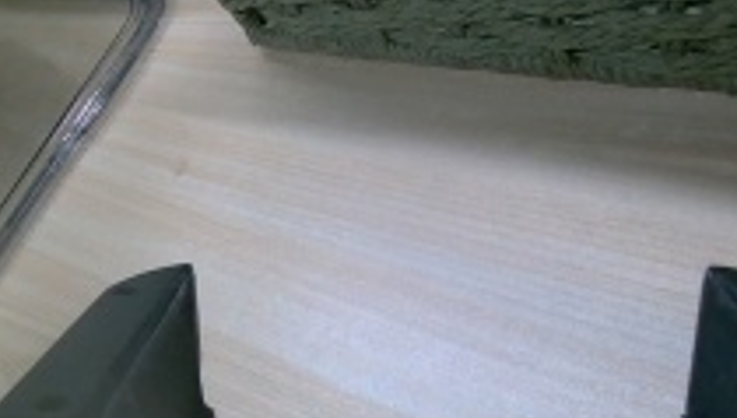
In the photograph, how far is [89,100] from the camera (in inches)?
11.42

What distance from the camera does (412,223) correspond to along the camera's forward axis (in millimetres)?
189

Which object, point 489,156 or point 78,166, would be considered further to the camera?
point 78,166

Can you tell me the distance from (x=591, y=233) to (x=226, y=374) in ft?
0.314

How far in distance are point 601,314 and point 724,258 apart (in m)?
0.026

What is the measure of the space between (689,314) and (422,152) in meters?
0.080

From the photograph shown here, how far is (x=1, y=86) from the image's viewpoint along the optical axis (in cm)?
33.4

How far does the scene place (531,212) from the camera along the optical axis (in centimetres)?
17.4

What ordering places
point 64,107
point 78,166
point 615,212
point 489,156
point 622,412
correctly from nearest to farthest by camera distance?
point 622,412 → point 615,212 → point 489,156 → point 78,166 → point 64,107

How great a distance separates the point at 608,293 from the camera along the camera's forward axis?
15.5 centimetres

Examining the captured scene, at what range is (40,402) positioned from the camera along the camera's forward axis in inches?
2.67

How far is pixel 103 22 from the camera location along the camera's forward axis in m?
0.317

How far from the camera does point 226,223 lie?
222 millimetres

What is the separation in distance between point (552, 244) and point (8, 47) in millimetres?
285

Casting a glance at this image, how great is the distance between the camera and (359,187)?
0.668 ft

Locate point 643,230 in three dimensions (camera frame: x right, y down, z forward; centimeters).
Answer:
(5.8, 0.5, 15.8)

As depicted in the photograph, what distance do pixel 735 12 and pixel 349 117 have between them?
4.16 inches

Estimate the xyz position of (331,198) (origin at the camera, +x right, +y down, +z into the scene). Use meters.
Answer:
(-0.010, -0.003, 0.206)

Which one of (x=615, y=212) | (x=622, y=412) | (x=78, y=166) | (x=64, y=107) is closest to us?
(x=622, y=412)

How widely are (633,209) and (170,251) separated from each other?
0.133 metres

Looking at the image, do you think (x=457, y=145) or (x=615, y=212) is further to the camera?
(x=457, y=145)

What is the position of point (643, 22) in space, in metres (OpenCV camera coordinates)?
(0.057, -0.038, 0.160)
